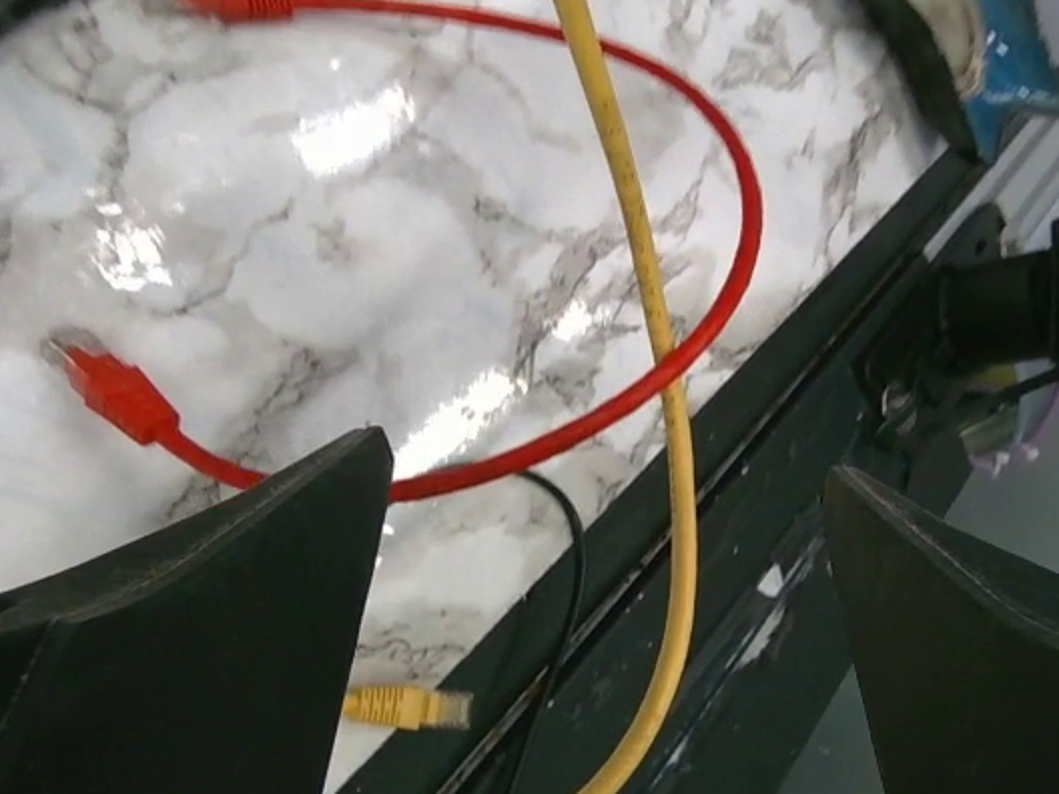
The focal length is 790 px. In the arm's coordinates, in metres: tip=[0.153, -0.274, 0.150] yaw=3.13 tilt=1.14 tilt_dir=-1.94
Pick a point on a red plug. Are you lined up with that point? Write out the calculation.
Red plug: at (115, 389)
Going straight down, the gripper lands at: (362, 490)
Gap right in the image: about -0.072 m
Gap up in the image: about 0.025 m
Image right, in the arm's axes = (cos(yaw), sin(yaw)) = (cos(3.13), sin(3.13)) = (-1.000, 0.012)
Image up, in the arm's axes = (-sin(yaw), cos(yaw)) = (-0.012, -1.000)
Move = gap right * image right + gap up * image up = -0.072 * (-1.000, 0.012) + 0.025 * (-0.012, -1.000) = (0.072, -0.026) m
Goal = tip + move = (0.153, -0.274) + (0.072, -0.026) = (0.225, -0.300) m
Distance to move = sqrt(0.072^2 + (-0.026)^2) = 0.077 m
Lined up (within 0.02 m)? 0.077 >= 0.02, so no
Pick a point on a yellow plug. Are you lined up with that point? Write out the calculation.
Yellow plug: at (404, 706)
Going straight down, the gripper lands at: (362, 490)
Gap right in the image: about 0.014 m
Gap up in the image: about -0.070 m
Image right, in the arm's axes = (cos(yaw), sin(yaw)) = (cos(3.13), sin(3.13)) = (-1.000, 0.012)
Image up, in the arm's axes = (-sin(yaw), cos(yaw)) = (-0.012, -1.000)
Move = gap right * image right + gap up * image up = 0.014 * (-1.000, 0.012) + (-0.070) * (-0.012, -1.000) = (-0.013, 0.070) m
Goal = tip + move = (0.153, -0.274) + (-0.013, 0.070) = (0.140, -0.204) m
Distance to move = sqrt((-0.013)^2 + 0.070^2) = 0.071 m
Lined up (within 0.02 m)? 0.071 >= 0.02, so no
